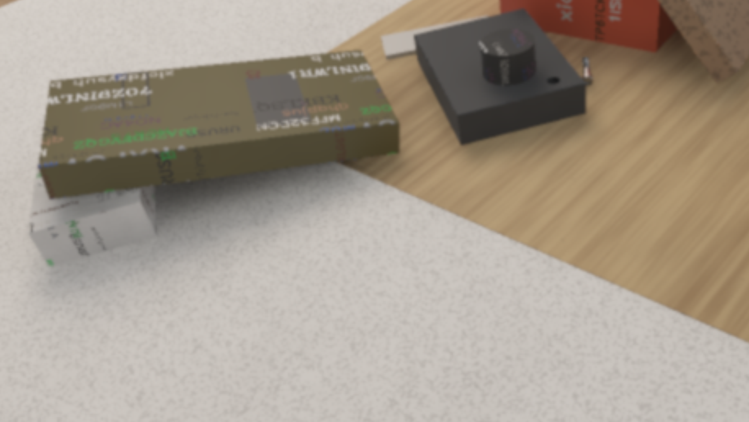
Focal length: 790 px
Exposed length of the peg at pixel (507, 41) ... 1.7 cm
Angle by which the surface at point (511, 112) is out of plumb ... 1 deg
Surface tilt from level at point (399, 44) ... 2 deg
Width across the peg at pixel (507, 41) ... 2.9 cm
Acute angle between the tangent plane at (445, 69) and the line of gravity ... 89 deg
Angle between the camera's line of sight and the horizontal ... 37 deg
